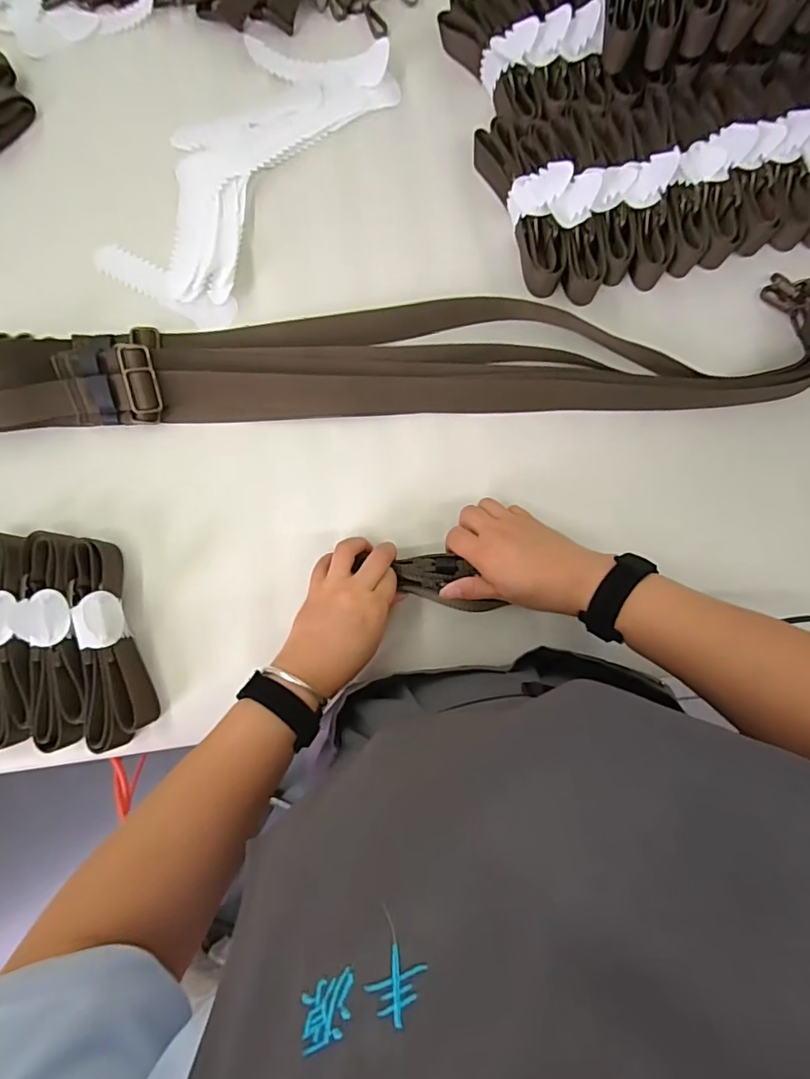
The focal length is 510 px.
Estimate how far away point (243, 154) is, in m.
0.570
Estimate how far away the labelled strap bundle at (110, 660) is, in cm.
47.6
